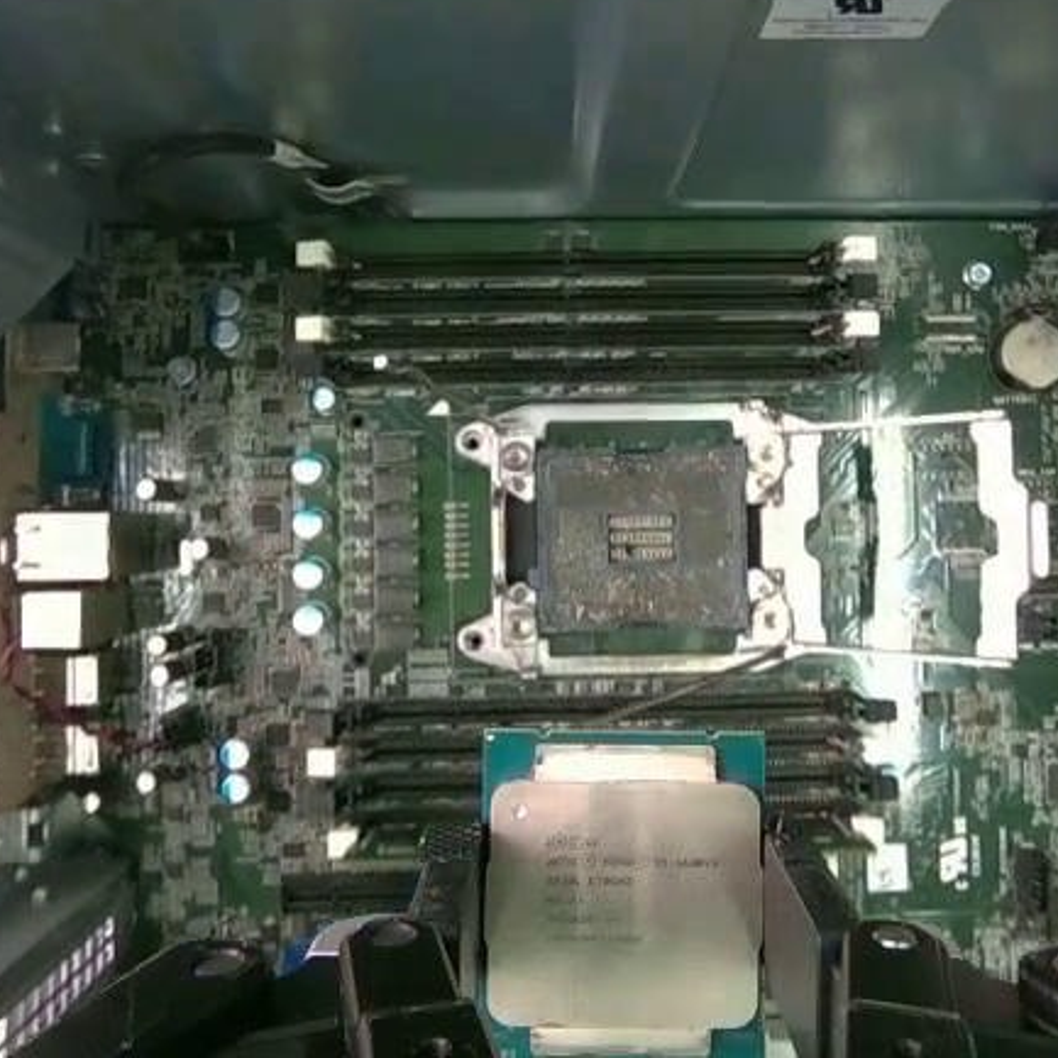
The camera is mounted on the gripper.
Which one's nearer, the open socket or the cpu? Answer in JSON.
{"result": "cpu"}

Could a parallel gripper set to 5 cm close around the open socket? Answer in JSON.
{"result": false}

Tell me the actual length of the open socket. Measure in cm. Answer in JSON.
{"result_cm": 14.0}

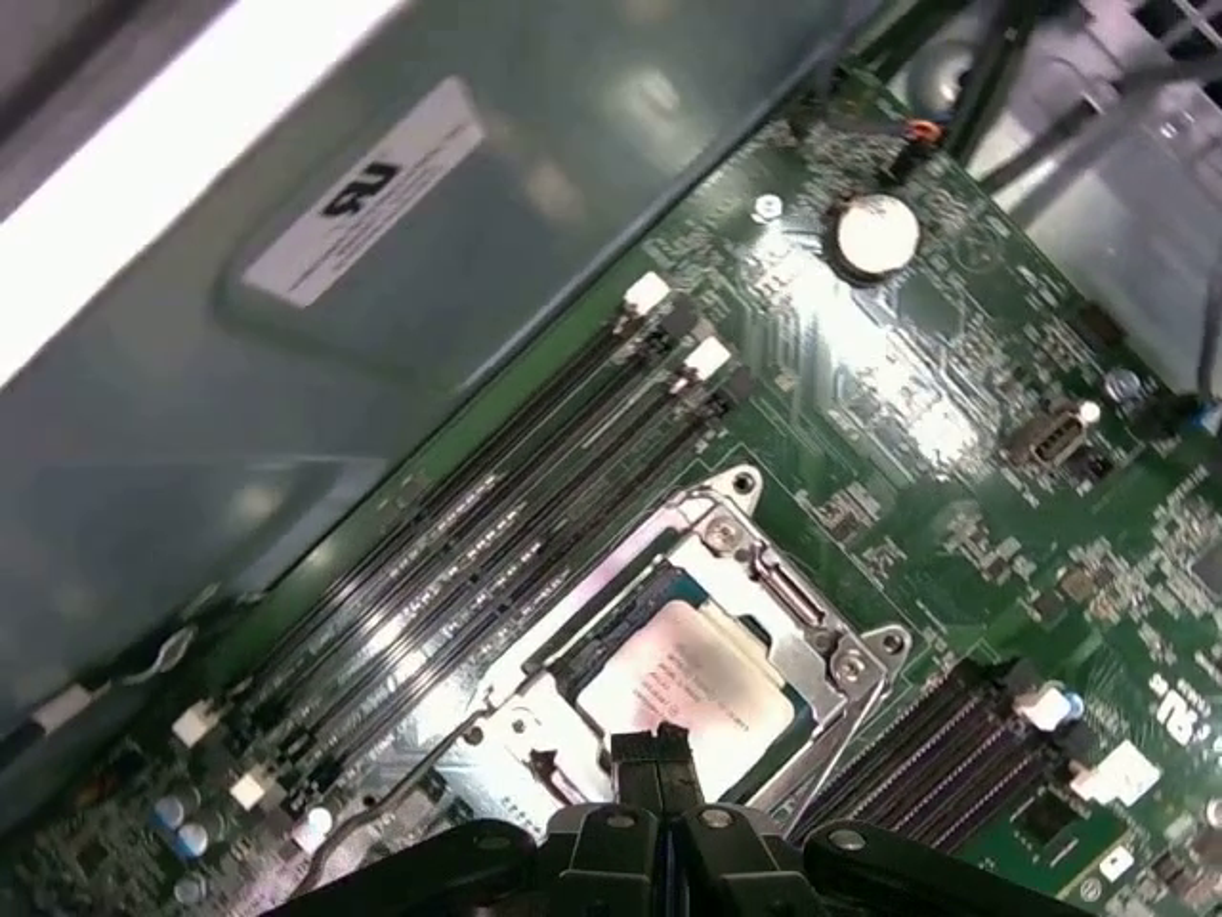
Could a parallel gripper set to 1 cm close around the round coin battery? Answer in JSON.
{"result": false}

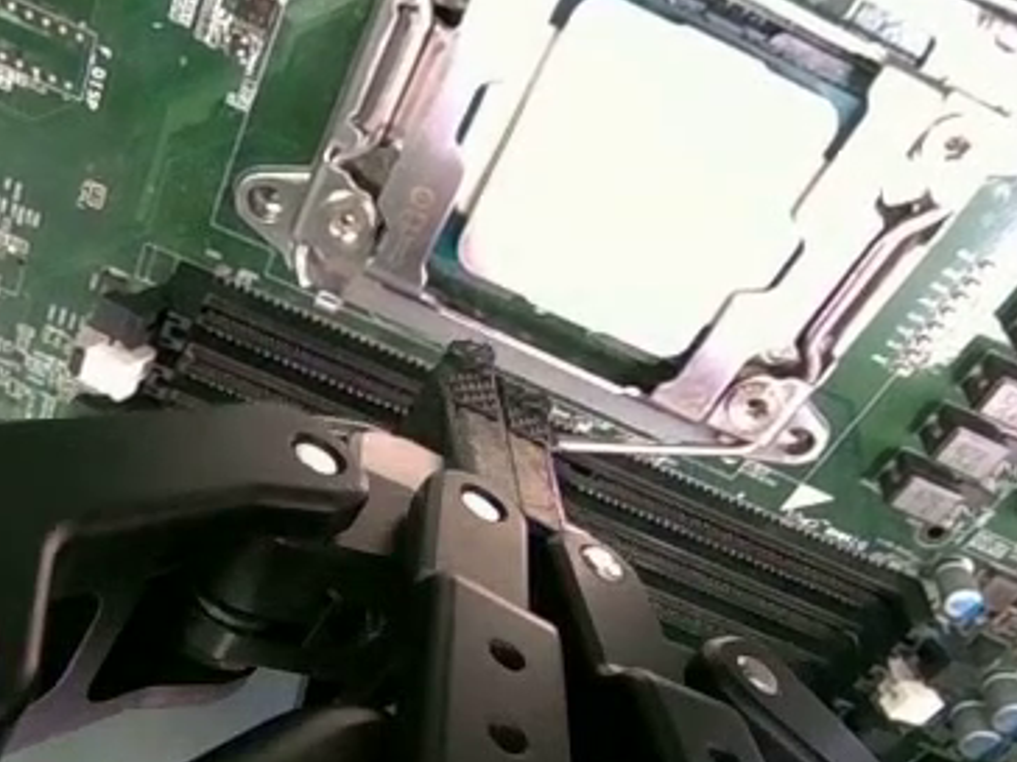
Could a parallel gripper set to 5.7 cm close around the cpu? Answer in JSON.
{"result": true}

